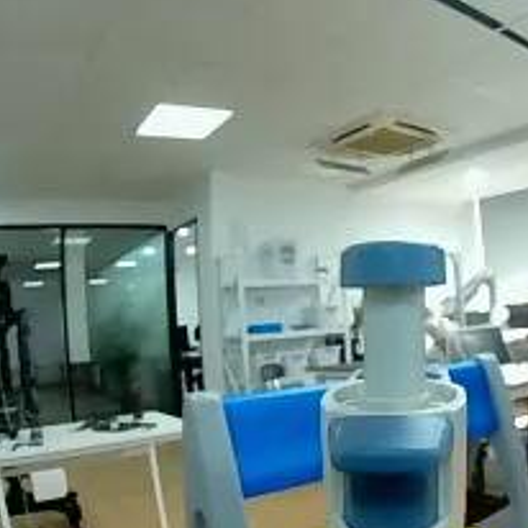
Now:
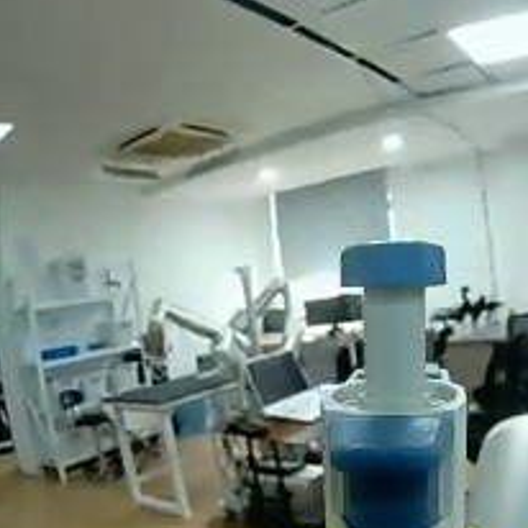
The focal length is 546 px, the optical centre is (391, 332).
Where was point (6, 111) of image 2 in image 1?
[226, 97]
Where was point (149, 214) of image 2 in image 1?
[359, 207]
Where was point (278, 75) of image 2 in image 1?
[486, 76]
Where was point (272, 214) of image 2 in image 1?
[477, 216]
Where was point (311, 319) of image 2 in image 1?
[513, 321]
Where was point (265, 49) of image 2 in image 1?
[473, 51]
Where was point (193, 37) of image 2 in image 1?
[408, 36]
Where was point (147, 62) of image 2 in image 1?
[364, 58]
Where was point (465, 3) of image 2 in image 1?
out of view
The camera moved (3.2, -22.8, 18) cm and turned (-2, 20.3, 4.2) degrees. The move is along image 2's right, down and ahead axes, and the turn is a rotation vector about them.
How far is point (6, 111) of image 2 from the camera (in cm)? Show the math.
In image 1: (226, 97)
Lens distortion: too large to triangulate
Depth by eye ≈ 249.1 cm
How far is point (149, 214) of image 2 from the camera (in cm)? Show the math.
In image 1: (359, 207)
Lens distortion: too large to triangulate
Depth by eye ≈ 522.5 cm
